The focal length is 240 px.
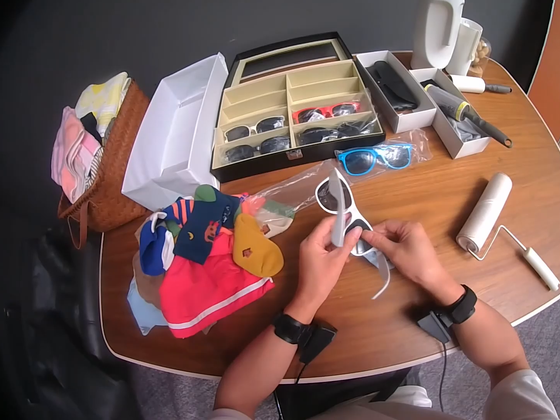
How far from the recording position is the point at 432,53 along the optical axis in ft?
1.237

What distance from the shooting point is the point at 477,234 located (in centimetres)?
27.1

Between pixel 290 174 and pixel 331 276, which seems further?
pixel 290 174

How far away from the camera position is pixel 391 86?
1.459ft

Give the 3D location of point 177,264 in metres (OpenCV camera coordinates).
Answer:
(-0.165, 0.083, 0.346)

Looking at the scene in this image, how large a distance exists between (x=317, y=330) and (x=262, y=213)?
0.682ft

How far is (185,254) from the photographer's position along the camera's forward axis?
0.357m

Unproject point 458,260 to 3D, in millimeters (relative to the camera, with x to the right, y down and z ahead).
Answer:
(296, 87, 311)

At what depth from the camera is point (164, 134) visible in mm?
613

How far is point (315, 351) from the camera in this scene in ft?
1.002

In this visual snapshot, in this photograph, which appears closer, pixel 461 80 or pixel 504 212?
pixel 504 212

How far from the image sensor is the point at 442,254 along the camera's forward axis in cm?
32.3

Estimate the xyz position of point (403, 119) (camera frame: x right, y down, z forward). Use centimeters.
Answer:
(22.6, -17.5, 38.2)

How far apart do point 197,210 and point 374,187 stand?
1.023 feet

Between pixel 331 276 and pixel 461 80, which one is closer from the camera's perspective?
pixel 331 276

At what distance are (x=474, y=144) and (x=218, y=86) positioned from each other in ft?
1.972

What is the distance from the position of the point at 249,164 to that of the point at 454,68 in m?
0.638

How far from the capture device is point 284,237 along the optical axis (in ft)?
1.347

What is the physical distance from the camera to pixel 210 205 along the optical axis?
0.383 m

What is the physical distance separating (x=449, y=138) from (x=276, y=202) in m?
0.354

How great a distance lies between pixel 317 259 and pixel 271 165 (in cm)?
40.6
